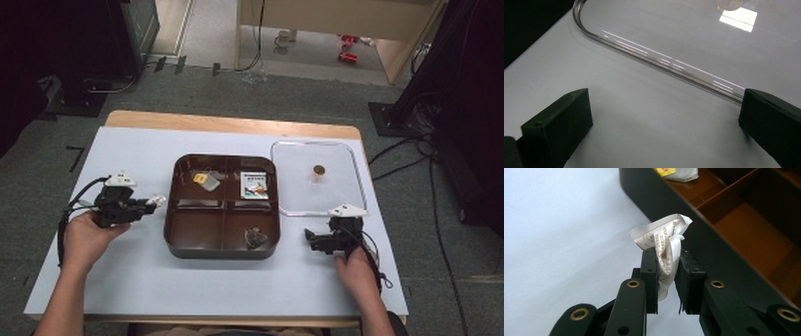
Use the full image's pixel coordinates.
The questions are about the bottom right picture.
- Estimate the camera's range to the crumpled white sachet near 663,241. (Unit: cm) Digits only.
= 9.2
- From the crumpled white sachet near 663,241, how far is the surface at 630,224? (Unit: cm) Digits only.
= 8.9
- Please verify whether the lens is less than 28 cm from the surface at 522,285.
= yep
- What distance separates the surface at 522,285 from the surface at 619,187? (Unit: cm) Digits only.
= 14.3
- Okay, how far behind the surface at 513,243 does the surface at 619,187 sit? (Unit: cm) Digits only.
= 4.2
